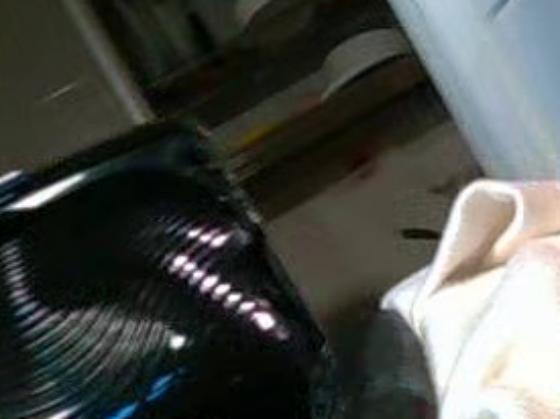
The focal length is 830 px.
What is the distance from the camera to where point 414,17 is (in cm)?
42.5

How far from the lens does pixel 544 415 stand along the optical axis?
0.214 feet

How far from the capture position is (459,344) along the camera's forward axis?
80 mm

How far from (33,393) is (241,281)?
0.224 meters

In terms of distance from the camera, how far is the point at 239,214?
889mm

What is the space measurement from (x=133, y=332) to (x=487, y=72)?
0.524 m

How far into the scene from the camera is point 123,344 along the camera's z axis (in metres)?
0.823

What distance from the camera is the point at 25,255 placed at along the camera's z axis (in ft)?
2.773

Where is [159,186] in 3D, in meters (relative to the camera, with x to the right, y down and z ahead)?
(-0.120, -0.022, 0.867)

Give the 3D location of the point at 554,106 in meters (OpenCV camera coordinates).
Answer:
(0.128, -0.048, 0.377)

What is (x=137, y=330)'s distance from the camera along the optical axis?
0.825 metres

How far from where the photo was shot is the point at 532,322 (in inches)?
2.87

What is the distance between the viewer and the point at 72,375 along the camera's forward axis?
81.9 centimetres

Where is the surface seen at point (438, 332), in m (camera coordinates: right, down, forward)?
(0.017, 0.013, 0.085)
